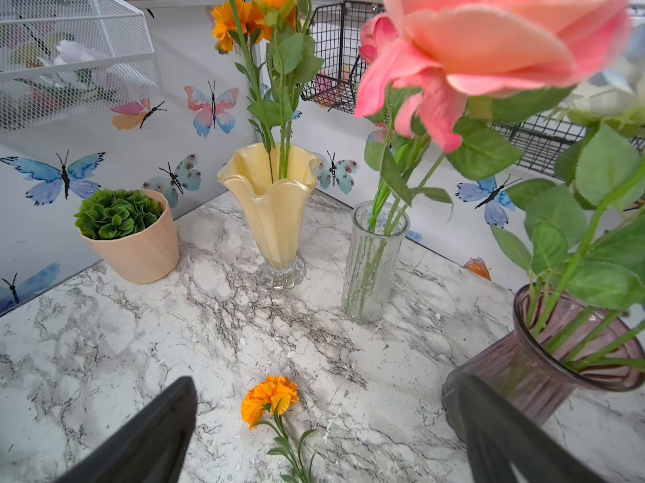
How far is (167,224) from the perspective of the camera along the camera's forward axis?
1.546 feet

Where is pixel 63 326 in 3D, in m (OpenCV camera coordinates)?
(-0.429, 0.131, 0.444)

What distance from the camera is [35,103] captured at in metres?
0.318

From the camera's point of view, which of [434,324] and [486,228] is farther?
[486,228]

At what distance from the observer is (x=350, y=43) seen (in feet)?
1.699

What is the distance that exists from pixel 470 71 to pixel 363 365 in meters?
0.403

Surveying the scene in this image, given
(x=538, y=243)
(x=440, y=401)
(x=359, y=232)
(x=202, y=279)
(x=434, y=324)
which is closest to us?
(x=538, y=243)

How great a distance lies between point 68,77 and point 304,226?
44.4 centimetres

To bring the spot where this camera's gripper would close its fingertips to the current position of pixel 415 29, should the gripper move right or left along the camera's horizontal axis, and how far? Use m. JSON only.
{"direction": "right", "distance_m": 0.033}

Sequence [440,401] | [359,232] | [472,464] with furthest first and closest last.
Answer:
1. [440,401]
2. [359,232]
3. [472,464]

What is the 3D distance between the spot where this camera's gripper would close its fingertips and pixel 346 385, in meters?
0.343

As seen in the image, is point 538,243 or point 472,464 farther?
point 538,243

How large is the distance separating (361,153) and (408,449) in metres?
0.524

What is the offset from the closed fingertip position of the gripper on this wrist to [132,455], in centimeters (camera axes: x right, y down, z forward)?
(-4.7, -0.1, -2.9)

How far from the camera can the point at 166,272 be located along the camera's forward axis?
1.671ft

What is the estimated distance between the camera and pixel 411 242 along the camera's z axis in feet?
2.039

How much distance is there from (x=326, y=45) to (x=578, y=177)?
515 mm

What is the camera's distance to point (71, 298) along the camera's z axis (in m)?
0.480

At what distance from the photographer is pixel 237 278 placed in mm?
525

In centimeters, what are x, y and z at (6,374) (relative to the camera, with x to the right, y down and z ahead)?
(-46.1, 18.1, 39.1)

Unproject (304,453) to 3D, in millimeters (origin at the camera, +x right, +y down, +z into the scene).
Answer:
(-23, 251, 343)

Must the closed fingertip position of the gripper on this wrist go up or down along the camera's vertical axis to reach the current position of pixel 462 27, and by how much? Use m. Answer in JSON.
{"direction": "up", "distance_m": 0.114}

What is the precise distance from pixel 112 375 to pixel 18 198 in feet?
1.125

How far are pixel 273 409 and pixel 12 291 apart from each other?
1.840 feet

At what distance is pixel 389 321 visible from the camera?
47.9 centimetres

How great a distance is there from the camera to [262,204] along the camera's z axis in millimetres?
363

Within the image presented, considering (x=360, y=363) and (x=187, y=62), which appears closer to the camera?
(x=360, y=363)
